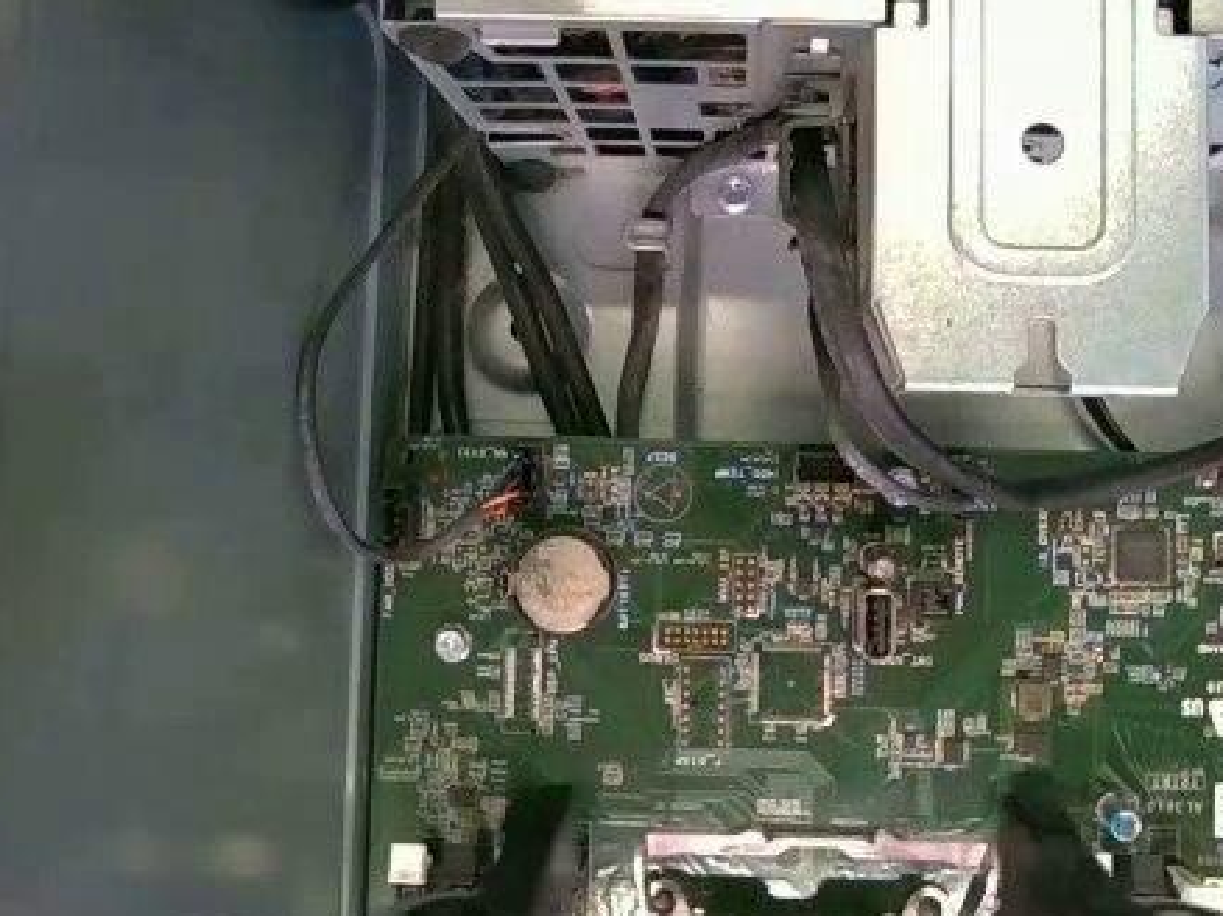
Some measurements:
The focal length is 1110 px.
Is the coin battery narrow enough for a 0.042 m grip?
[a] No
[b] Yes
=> b
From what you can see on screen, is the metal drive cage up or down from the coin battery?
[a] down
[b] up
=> b
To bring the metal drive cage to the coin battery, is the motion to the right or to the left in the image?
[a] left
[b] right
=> a
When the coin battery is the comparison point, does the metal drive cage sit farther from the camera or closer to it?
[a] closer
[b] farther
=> a
